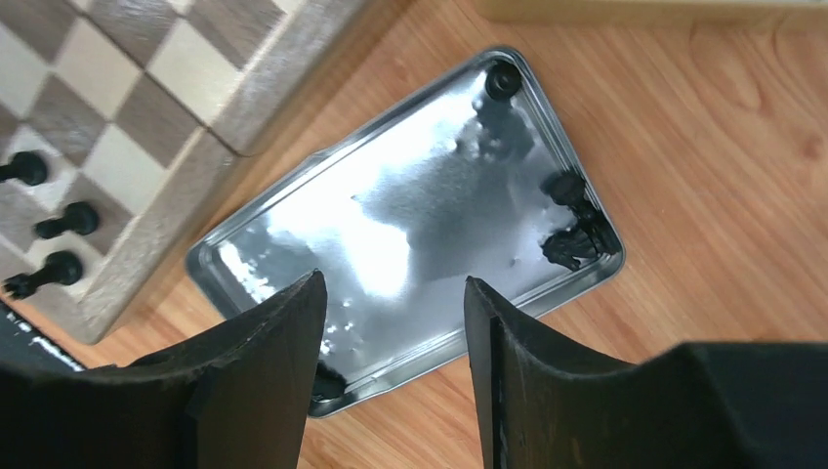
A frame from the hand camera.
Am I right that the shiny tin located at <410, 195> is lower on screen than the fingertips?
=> No.
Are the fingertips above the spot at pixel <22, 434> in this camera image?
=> Yes.
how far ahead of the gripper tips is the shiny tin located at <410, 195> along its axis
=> Roughly 6.2 cm ahead of the tips.
